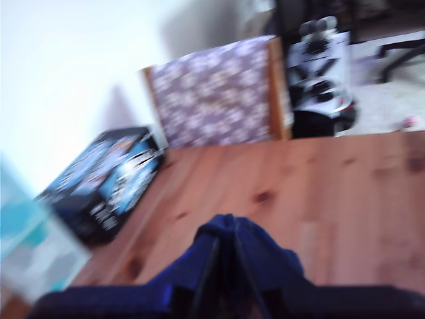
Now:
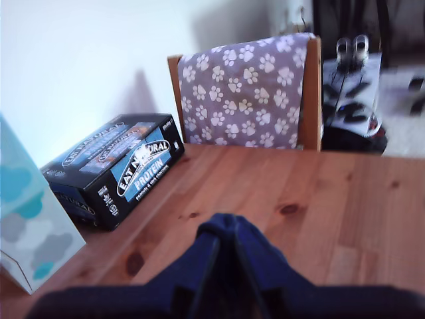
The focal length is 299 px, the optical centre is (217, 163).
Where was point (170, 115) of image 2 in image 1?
[150, 126]
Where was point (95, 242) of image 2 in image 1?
[96, 256]
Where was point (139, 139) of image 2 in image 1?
[122, 155]
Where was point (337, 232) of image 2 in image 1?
[302, 211]
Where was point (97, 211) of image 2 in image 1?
[93, 227]
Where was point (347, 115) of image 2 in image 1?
[315, 94]
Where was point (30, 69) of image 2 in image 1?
[12, 108]
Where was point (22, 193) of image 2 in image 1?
[26, 223]
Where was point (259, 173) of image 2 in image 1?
[235, 168]
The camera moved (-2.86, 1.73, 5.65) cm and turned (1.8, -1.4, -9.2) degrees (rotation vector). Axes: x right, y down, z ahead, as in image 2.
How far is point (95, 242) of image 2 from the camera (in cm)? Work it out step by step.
In image 1: (96, 256)
Lens distortion: small
With the camera's turn undone = (96, 256) rotated by (-1.8, 1.4, 9.2) degrees = (89, 245)
Disparity in x = 89 − 95 = -6 px, too small to triangulate
Depth ≈ 47.3 cm
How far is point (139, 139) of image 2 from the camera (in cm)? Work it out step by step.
In image 1: (122, 155)
Lens distortion: small
With the camera's turn undone = (122, 155) rotated by (-1.8, 1.4, 9.2) degrees = (132, 150)
Disparity in y = 150 − 139 = 11 px
Pixels from centre = 150 − 163 = -13 px
Depth = (focal length × move down − pixels from centre × move ahead) ÷ disparity = (299 × 1.73 − (-13) × 5.65) ÷ 11 = (517.27 − (-73.45)) ÷ 11 = 590.72 ÷ 11 = 53.7 cm
